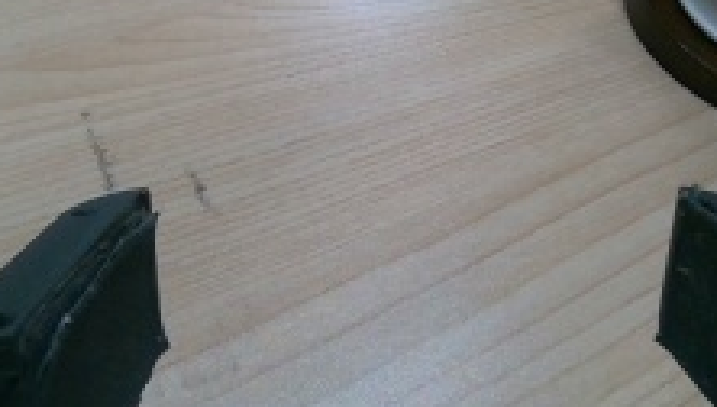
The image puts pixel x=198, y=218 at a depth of 0.18 m.
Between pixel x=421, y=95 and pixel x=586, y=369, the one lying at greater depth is pixel x=421, y=95.
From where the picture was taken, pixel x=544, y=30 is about 0.23 m away.
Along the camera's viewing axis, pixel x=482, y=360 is 0.16 m out.
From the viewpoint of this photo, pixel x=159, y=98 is 0.20 m away.
